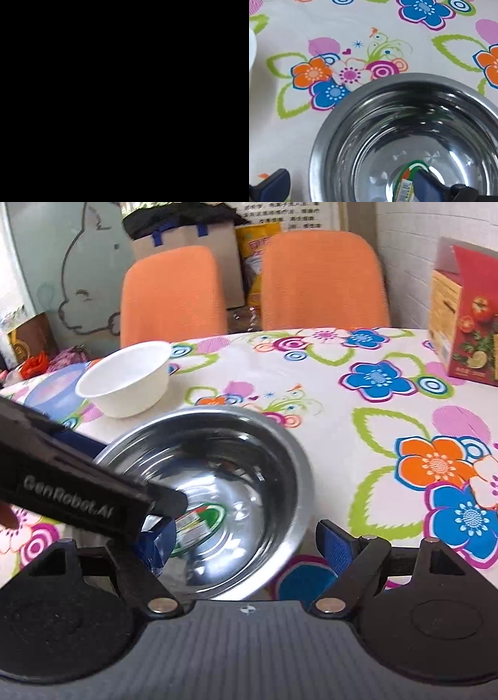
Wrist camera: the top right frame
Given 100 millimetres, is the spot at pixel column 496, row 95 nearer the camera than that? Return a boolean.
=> False
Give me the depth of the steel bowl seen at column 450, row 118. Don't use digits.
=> One hundred seventy-three millimetres
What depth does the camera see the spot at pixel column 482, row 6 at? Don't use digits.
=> Three hundred thirty-eight millimetres
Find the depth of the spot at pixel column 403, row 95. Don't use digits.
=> One hundred sixty-five millimetres
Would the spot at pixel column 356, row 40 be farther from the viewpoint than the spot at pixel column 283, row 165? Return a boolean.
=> True
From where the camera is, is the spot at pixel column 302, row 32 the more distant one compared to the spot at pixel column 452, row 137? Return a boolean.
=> True
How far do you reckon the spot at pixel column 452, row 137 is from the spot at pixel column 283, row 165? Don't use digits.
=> One hundred twenty-seven millimetres
